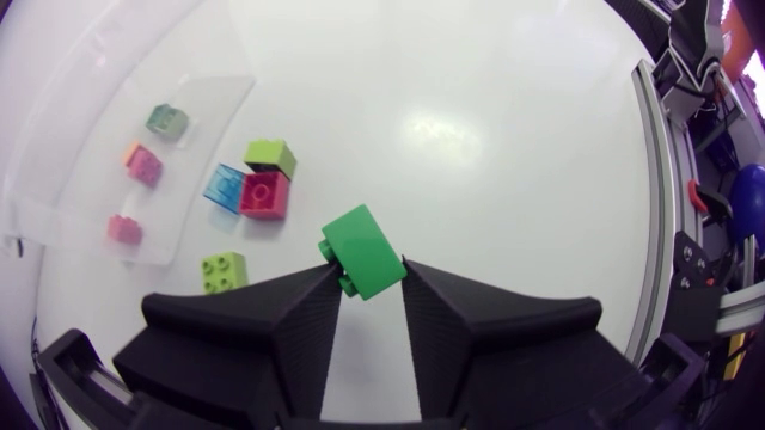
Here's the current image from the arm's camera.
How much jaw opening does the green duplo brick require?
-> 0.7 inches
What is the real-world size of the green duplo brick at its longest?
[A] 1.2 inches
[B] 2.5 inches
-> A
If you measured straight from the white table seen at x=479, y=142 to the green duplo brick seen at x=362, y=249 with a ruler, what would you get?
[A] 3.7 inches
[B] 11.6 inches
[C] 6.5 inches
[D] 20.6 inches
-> C
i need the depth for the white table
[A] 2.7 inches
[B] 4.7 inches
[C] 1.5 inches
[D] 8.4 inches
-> D
